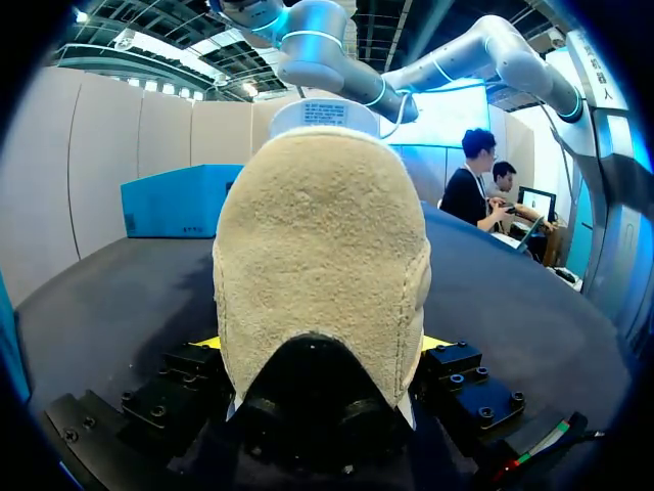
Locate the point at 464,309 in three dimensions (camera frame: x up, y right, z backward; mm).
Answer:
(-57, 135, -172)

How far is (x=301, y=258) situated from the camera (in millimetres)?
62

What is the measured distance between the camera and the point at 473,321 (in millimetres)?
154

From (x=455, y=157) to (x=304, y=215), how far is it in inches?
82.85

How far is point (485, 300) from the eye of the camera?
18.3cm

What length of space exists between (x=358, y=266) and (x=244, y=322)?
0.04 m

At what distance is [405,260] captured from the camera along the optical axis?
64 mm

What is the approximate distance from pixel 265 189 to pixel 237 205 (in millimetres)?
11

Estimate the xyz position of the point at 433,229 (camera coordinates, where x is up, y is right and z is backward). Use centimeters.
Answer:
(5.0, 25.7, -46.2)

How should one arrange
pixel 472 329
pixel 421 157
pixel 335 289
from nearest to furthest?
pixel 335 289 < pixel 472 329 < pixel 421 157

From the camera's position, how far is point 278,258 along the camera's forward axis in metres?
0.06

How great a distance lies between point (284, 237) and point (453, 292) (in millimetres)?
215

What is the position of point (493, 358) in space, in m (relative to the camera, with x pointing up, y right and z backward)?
(-0.080, 0.126, -0.109)

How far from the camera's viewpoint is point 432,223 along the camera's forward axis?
0.52 metres

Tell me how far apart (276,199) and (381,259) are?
3.5 centimetres

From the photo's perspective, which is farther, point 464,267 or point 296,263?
point 464,267

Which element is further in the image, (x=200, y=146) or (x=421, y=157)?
(x=200, y=146)

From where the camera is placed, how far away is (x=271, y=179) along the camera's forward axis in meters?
0.06

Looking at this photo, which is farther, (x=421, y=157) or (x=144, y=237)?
(x=421, y=157)

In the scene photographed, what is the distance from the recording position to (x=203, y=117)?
1896 mm

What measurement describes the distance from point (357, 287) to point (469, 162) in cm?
140.5

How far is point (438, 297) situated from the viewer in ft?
0.65

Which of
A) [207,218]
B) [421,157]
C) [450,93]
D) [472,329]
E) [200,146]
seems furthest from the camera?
[200,146]
